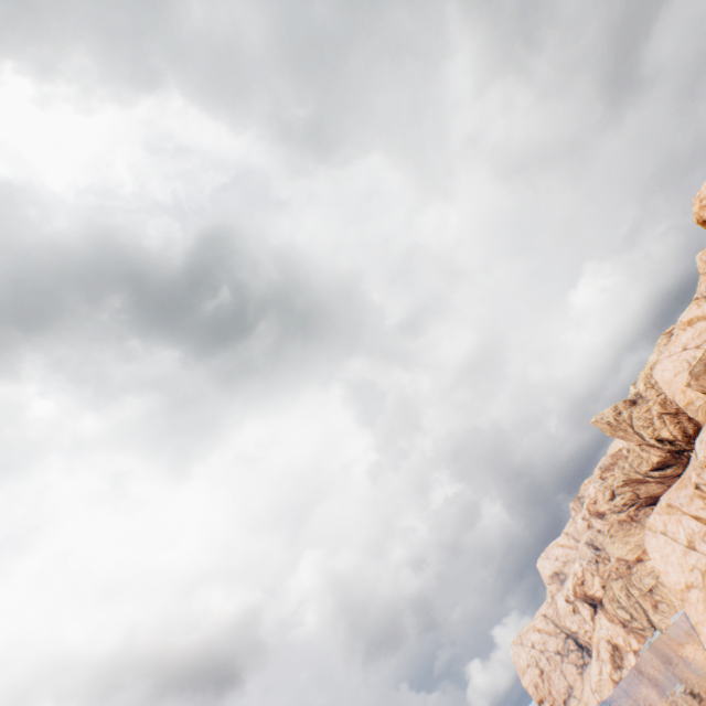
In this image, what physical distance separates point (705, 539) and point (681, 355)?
67.8 feet

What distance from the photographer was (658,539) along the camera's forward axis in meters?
41.5

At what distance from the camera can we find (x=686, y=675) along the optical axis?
72000 mm

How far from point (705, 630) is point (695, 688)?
2023 inches

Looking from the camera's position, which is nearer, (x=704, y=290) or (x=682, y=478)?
(x=682, y=478)

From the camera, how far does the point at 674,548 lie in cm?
3934

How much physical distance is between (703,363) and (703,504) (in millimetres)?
13880

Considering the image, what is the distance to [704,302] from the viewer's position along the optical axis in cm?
4191

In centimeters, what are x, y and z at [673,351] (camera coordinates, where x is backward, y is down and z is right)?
(-4525, -21, 4108)

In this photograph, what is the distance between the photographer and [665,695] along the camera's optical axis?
244ft

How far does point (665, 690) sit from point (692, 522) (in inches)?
2948

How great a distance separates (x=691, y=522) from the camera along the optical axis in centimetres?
3722

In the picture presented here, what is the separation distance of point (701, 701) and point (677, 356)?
63791 mm

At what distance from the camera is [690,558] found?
37.8m

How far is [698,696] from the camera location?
6178 cm

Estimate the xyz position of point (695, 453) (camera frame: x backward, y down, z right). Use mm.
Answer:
(-34219, 9784, 33203)

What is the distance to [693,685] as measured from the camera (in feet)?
218

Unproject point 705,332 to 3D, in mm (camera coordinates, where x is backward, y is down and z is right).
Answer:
(-41312, -2388, 41248)

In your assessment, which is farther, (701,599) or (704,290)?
(704,290)

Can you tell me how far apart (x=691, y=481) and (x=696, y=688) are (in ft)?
208
